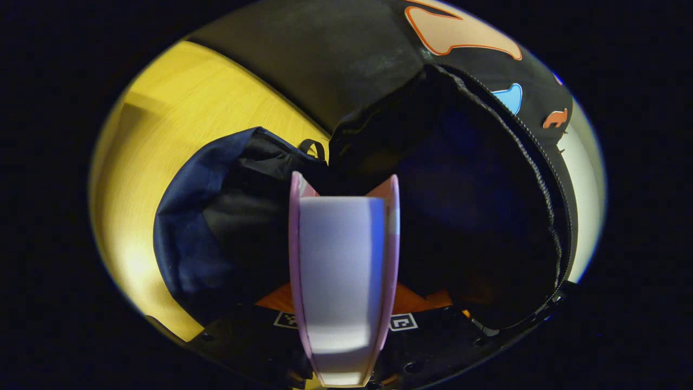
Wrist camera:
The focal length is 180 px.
**Question:** How much more distant from the viewpoint is point x=311, y=143 than point x=391, y=279? Tell me briefly.
**Answer:** Taking point x=391, y=279 as the reference, point x=311, y=143 is farther away by 30.7 cm.

**Question:** How much more distant from the viewpoint is point x=345, y=75 than the book seen at x=340, y=271? Tell me briefly.
**Answer:** Taking the book seen at x=340, y=271 as the reference, point x=345, y=75 is farther away by 20.3 cm.

**Question:** How much more distant from the viewpoint is point x=298, y=111 than point x=347, y=257? Tell me briefly.
**Answer:** Taking point x=347, y=257 as the reference, point x=298, y=111 is farther away by 31.9 cm.

**Question:** What's the depth of point x=350, y=104 in this frame? Tell me briefly.
**Answer:** Point x=350, y=104 sits 34.5 cm from the camera.

**Question:** Find the distance between point x=299, y=93 and the camera. Tell me briefly.
**Answer:** From where the picture was taken, point x=299, y=93 is about 32.1 cm away.

**Question:** Judging from the image, how far is the book seen at x=340, y=271 from point x=311, y=143? Tell me briefly.
**Answer:** The 3D distance between the book seen at x=340, y=271 and point x=311, y=143 comes to 35.7 cm.

